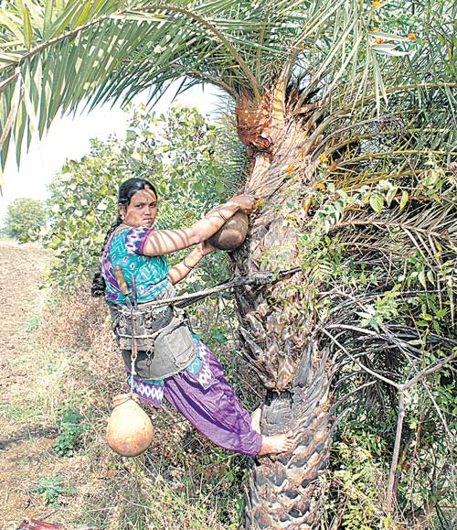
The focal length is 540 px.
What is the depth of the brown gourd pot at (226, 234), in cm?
292.0
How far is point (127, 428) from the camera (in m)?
2.65
